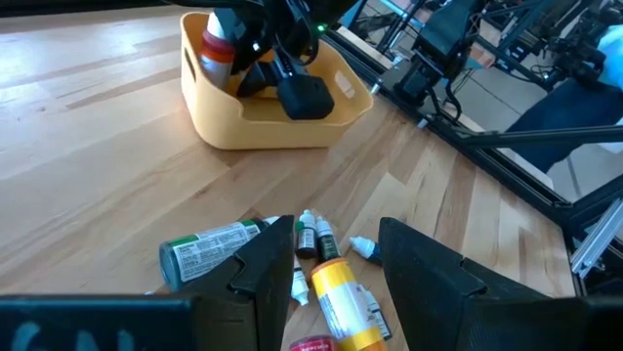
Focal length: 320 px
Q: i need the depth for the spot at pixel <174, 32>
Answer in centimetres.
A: 45.0 cm
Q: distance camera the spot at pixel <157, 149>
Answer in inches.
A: 12.0 in
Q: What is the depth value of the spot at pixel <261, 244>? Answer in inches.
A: 3.1 in
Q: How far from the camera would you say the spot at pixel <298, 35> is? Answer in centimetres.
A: 29.5 cm
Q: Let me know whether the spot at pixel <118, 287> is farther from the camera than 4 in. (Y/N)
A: Y
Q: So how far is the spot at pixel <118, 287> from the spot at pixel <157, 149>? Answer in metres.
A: 0.138 m
